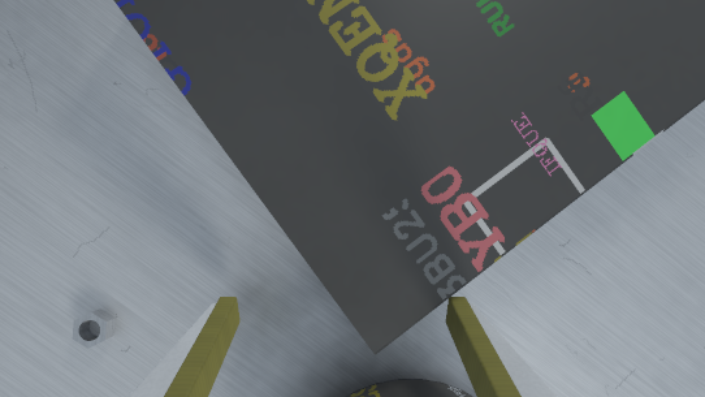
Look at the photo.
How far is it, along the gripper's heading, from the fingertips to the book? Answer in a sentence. For the fingertips to be even with the book, the arm must advance 0.024 m.
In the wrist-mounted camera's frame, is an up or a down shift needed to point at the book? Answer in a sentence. In this camera frame, the fingers aim at the book once they move up.
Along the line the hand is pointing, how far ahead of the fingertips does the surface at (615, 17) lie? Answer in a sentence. Only counting the approach direction, the surface at (615, 17) is forward of the fingertip plane by 0.032 m.
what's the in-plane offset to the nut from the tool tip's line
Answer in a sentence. Lining the jaws up with the nut requires a translation of 0.081 m left and 0.010 m down.
